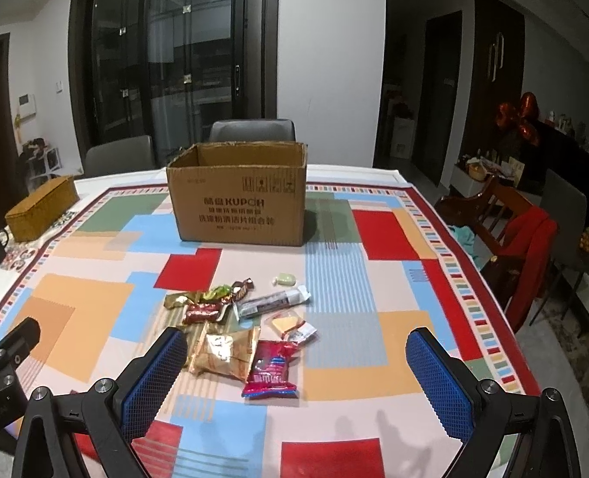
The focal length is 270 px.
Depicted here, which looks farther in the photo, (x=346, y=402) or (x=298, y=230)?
(x=298, y=230)

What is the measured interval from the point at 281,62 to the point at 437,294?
139.5cm

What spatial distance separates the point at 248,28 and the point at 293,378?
1.693 meters

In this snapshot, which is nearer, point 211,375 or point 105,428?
point 105,428

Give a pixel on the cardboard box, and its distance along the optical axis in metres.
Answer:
(240, 207), 0.425 metres

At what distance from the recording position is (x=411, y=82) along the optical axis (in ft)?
9.654

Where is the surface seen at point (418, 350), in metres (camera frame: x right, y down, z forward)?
(0.050, 0.045, 0.093)

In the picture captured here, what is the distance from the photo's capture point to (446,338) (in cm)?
30.0

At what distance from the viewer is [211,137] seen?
1.050 metres

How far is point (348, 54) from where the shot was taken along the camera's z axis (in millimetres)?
1188

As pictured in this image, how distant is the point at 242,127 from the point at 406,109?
300.8 centimetres

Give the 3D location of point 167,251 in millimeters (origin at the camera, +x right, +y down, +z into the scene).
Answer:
(-232, 22, 448)

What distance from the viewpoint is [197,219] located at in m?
0.444

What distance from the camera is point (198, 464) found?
0.171m

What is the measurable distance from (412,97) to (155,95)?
10.289ft

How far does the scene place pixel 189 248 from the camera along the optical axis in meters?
0.456

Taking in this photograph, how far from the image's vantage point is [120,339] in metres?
0.286

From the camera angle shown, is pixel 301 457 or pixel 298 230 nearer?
pixel 301 457
